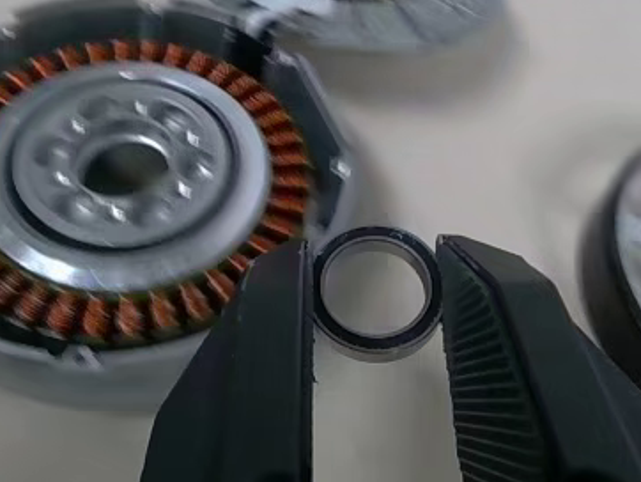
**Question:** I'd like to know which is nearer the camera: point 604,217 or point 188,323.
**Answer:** point 188,323

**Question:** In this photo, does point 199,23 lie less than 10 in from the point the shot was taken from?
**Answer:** Yep

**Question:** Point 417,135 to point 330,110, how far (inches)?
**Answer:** 1.9

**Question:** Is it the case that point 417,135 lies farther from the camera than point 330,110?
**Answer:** Yep

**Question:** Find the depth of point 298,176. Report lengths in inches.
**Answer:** 6.0

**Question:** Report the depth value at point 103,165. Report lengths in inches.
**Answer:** 5.7

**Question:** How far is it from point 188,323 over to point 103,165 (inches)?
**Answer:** 1.6

